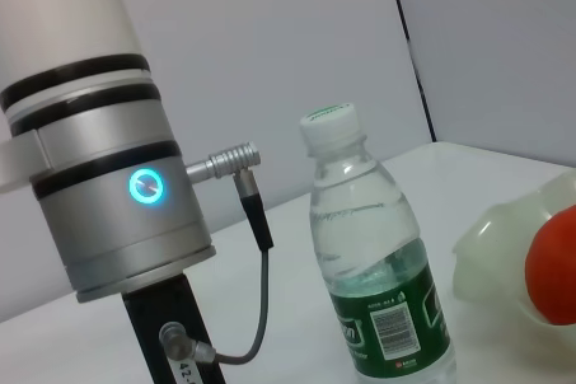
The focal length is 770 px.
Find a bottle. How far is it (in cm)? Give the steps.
Location: (379, 279)
Edges: (323, 275), (422, 242)
Span in pixels = √((422 - 323)² + (275 - 242)²) = 104 px
Actual span ≈ 5.7 cm
Distance = focal length × actual span / span in pixels = 770 × 5.7 / 104 = 42.2 cm
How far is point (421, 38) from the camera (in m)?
0.895
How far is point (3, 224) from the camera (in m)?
0.821
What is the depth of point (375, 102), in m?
0.928
